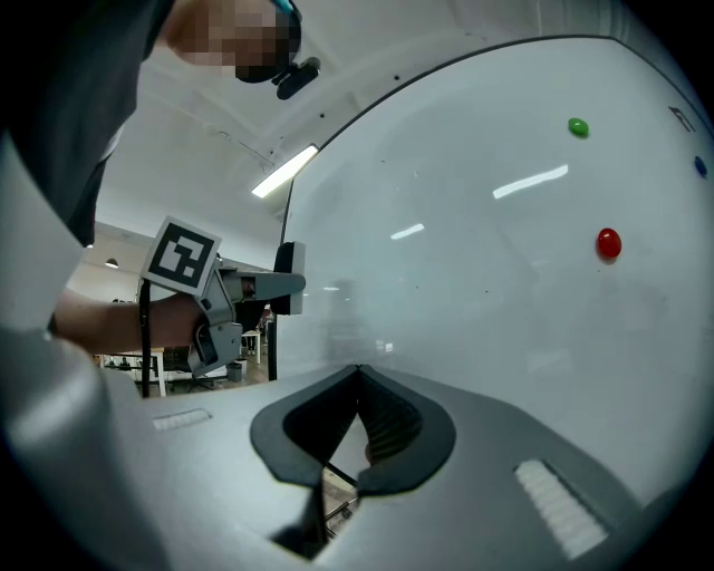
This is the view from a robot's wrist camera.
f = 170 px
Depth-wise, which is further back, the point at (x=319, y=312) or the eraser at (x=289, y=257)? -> the point at (x=319, y=312)
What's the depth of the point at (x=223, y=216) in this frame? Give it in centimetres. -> around 261.3 cm
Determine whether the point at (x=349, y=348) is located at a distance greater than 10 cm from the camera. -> yes
